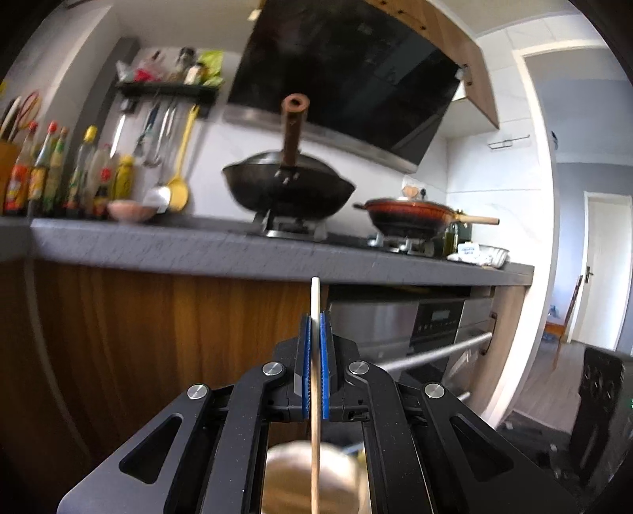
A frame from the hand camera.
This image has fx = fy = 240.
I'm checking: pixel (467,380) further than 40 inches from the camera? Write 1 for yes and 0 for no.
0

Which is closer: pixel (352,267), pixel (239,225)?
Pixel (352,267).

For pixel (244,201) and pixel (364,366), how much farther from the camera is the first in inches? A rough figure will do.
Just about 19 inches.

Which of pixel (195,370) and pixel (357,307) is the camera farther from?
Pixel (357,307), I'd say.

